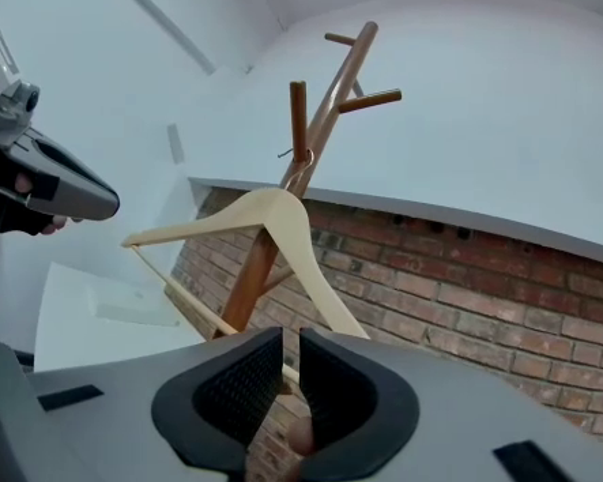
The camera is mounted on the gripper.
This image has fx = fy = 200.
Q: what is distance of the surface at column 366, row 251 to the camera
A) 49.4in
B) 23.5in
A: B) 23.5in
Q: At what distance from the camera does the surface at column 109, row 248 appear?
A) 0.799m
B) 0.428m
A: A) 0.799m
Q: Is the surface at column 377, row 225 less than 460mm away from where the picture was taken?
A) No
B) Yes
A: A) No
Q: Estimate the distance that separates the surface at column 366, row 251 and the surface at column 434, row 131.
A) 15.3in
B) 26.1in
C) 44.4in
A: A) 15.3in
